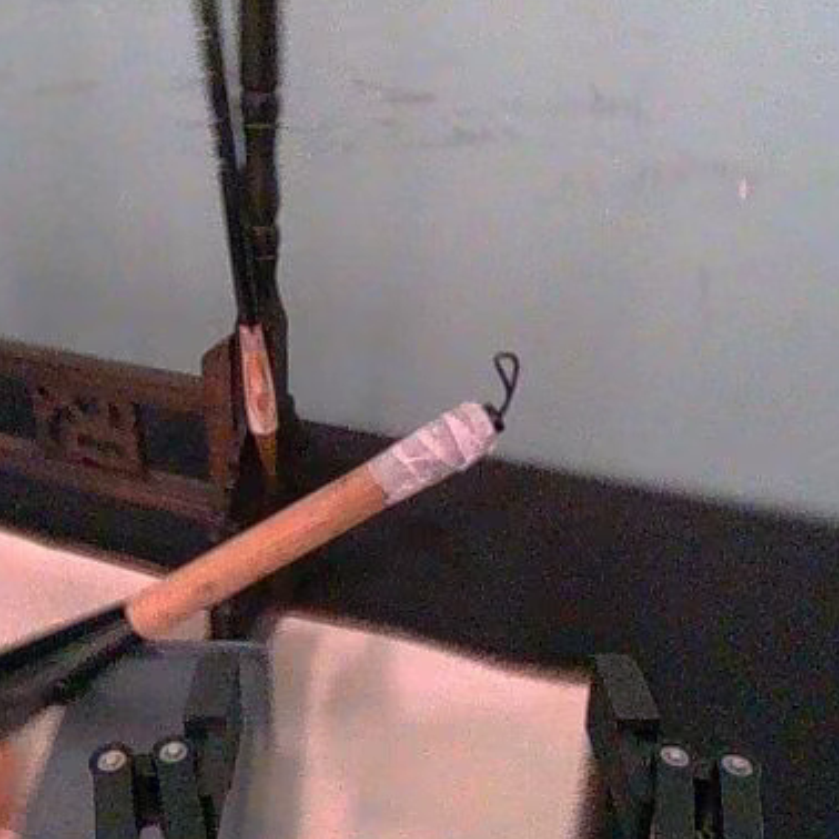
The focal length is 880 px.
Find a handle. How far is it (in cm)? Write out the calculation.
Location: (462, 436)
Edges: (136, 627), (490, 420)
Size in the image = sqrt((490 - 136)^2 + (627 - 420)^2) = 410 px
Physical size: about 11.4 cm
Depth = focal length * physical size / size in the image = 880 * 11.4 / 410 = 24.5 cm
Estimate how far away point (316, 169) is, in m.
0.436
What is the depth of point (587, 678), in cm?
32.9
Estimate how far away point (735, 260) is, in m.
0.389
